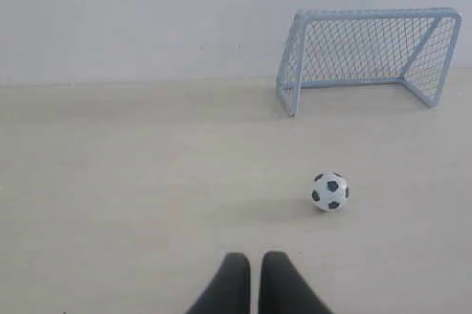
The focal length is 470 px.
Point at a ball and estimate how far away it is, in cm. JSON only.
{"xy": [330, 190], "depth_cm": 41.0}
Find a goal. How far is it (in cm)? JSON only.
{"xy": [369, 56], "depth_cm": 66.8}
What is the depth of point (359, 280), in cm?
36.3
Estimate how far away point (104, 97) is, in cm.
62.4
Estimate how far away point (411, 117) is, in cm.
59.9
